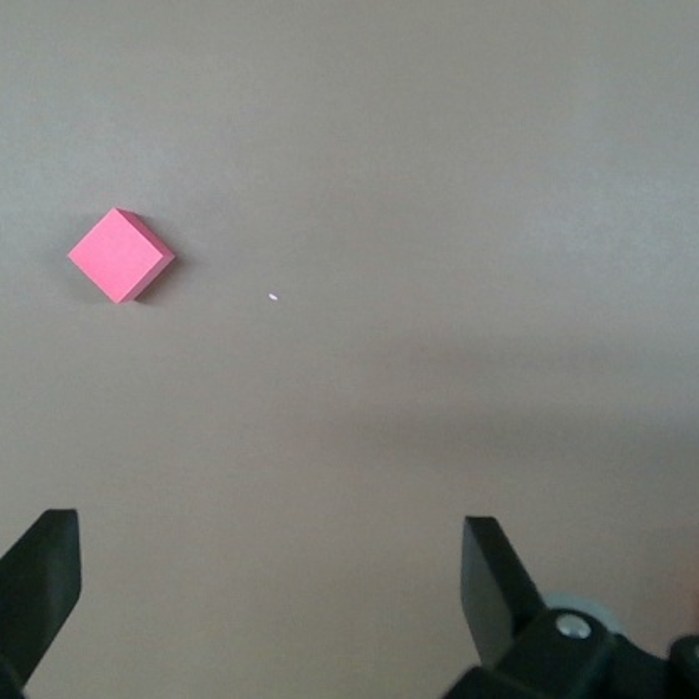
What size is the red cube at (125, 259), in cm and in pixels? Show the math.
Actual size ≈ 6.7 cm
Edge pixels: (93, 227), (149, 283)
Apparent size = √((149 - 93)² + (283 - 227)²) = 79 px
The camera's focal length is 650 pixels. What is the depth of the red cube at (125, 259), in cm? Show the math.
Distance from the camera = focal length · actual size / apparent size = 650 · 6.7 / 79 = 55.1 cm
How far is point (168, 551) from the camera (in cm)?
63.4
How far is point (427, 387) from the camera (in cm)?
63.8
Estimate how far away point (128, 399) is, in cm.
62.3
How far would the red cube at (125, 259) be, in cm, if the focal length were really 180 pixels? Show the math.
Distance from the camera = focal length · actual size / apparent size = 180 · 6.7 / 79 = 15.3 cm
